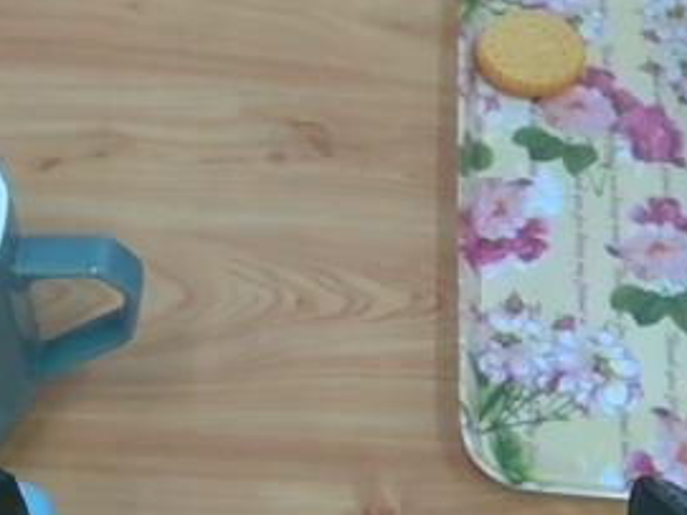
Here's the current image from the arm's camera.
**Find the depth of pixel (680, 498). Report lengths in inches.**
5.1 inches.

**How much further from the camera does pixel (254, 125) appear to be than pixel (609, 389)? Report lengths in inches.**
2.7 inches.

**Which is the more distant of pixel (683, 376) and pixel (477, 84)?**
Pixel (477, 84).

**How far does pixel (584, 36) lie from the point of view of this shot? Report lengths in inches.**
20.6 inches.

